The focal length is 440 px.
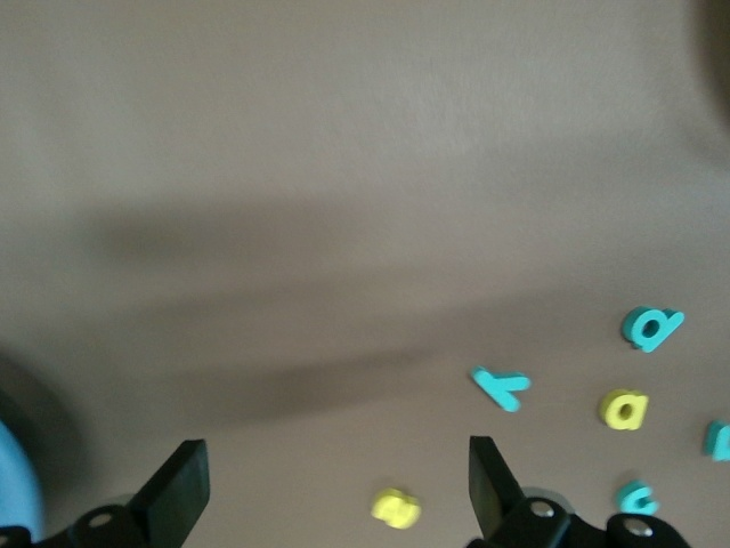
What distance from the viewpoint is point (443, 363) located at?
25.7 centimetres

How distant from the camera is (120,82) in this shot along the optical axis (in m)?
0.204

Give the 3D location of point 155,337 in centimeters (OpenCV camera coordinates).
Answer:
(-11.3, 3.1, 23.4)

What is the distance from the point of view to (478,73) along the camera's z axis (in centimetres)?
22.2

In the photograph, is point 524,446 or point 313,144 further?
point 524,446

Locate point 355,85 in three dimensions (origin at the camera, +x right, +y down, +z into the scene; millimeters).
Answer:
(-7, -95, 216)

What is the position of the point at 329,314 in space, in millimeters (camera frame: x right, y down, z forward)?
(-22, 19, 242)

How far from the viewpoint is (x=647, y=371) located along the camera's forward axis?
27.5 centimetres

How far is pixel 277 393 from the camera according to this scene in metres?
0.250

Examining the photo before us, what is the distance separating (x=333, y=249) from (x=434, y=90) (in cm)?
9.5

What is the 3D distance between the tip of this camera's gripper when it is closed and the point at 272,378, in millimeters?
94

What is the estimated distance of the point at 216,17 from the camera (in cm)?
20.2

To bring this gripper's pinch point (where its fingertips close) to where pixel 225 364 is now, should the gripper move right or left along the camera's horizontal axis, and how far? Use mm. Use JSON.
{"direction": "left", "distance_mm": 68}

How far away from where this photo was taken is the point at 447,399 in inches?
10.35

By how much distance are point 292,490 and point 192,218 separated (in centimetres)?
16.9

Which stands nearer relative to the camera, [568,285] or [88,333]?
[88,333]

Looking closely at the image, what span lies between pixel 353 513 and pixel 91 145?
0.824 ft

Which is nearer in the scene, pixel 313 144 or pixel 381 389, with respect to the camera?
pixel 313 144

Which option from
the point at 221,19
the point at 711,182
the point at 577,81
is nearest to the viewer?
the point at 221,19

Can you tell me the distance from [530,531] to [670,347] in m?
0.233

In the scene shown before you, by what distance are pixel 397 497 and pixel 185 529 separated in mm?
168

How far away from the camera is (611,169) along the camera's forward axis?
0.792 feet

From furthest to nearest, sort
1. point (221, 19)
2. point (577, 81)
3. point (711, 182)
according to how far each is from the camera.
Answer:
1. point (711, 182)
2. point (577, 81)
3. point (221, 19)

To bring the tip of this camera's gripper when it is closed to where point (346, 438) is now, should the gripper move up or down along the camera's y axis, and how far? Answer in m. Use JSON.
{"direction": "down", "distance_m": 0.032}

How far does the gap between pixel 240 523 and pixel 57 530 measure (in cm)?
10.2

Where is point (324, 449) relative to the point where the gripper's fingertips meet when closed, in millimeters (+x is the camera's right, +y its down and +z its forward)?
(-16, 39, 97)

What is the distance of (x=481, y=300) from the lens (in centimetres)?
25.1
